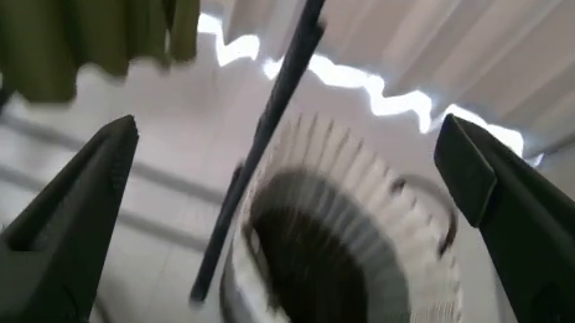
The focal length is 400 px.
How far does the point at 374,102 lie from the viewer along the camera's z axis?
1.498m

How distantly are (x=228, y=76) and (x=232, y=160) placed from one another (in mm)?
331

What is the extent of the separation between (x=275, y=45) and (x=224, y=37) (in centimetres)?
18.3

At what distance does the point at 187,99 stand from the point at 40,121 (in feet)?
1.413

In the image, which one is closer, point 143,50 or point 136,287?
point 143,50

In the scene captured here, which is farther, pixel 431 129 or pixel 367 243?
pixel 431 129

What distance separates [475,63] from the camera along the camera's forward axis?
129.4 cm

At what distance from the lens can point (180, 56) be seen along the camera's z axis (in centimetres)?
77.3

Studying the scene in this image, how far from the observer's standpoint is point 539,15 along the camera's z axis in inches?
43.81

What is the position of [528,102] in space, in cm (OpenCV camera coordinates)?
(80.7, -20.2, 139.0)

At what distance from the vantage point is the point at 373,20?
1.280 meters

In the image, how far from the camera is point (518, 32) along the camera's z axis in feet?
3.843

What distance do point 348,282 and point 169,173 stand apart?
0.559 metres

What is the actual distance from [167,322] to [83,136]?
0.557m

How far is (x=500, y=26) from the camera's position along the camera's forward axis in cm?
116.7

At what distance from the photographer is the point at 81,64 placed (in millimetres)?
682

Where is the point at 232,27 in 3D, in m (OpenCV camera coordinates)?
(-0.193, -0.467, 1.363)

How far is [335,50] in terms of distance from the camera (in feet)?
4.657

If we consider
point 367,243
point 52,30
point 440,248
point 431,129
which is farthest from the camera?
point 431,129

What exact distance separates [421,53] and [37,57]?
44.38 inches

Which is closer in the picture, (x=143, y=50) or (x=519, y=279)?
(x=519, y=279)

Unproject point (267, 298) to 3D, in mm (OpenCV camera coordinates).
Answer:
(-32, 204, 609)

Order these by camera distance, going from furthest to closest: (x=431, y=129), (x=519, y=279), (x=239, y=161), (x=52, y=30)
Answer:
1. (x=431, y=129)
2. (x=239, y=161)
3. (x=52, y=30)
4. (x=519, y=279)
